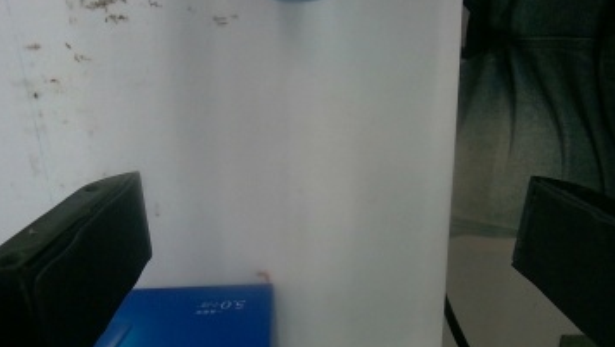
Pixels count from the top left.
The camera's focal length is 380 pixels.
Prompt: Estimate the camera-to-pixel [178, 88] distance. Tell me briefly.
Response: Around 0.254 m.

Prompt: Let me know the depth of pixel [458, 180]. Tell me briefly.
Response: Approximately 0.393 m.

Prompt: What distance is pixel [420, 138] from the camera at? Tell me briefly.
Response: About 0.274 m.

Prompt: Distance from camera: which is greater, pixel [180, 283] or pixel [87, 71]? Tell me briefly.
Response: That's pixel [180, 283].

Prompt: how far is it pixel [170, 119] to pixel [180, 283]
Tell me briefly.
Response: Roughly 0.128 m in a straight line.

